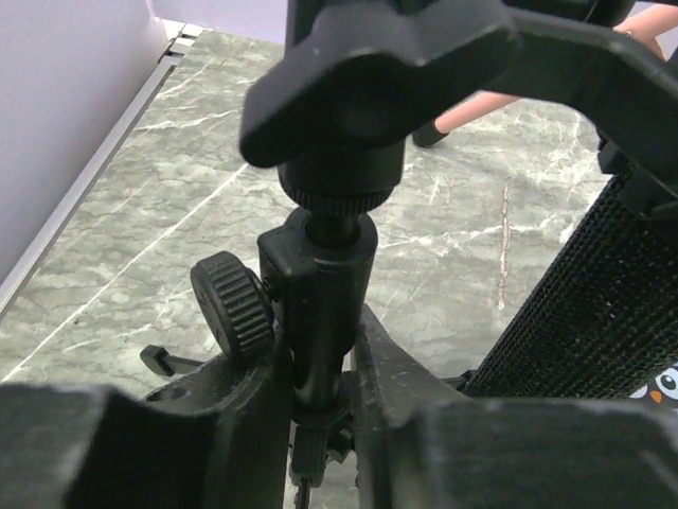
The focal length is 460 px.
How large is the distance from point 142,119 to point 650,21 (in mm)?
327

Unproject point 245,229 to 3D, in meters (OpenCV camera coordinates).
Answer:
(-0.061, -0.016, 0.300)

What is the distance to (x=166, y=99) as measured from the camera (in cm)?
36.4

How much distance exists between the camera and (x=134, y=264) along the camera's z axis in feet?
0.920

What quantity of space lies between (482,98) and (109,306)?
26.4 centimetres

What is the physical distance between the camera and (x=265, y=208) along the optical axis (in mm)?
311

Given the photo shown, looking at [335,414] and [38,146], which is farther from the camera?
[38,146]

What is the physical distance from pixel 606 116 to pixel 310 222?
0.061m

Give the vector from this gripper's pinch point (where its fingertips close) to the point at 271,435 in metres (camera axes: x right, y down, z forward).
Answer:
(-0.011, 0.022, -0.046)

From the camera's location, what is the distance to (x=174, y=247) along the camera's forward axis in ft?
0.949

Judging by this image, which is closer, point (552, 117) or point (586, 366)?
point (586, 366)

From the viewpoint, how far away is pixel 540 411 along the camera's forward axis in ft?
0.108

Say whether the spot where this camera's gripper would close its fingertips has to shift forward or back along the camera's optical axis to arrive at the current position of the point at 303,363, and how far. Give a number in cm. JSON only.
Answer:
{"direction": "back", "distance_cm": 3.0}

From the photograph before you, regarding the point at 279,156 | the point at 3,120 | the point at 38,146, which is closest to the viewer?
the point at 279,156

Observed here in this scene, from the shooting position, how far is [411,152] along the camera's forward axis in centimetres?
34.8

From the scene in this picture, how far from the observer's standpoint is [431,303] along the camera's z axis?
0.911 ft

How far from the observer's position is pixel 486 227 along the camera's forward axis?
313mm

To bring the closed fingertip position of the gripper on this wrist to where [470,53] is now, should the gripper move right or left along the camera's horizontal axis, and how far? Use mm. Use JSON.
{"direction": "right", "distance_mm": 23}

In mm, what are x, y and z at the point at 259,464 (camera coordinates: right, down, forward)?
(-16, 41, 89)

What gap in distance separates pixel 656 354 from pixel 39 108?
36.1cm

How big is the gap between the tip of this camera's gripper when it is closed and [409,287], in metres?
0.142

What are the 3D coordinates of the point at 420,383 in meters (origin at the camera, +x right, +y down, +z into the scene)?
(0.015, 0.023, 0.083)

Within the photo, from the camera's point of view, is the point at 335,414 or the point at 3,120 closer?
the point at 335,414

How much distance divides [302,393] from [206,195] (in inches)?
8.41

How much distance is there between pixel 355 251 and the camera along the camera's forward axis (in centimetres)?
9.6

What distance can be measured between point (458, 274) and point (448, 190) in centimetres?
7.1

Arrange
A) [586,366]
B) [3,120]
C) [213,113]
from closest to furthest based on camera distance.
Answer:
[586,366]
[3,120]
[213,113]
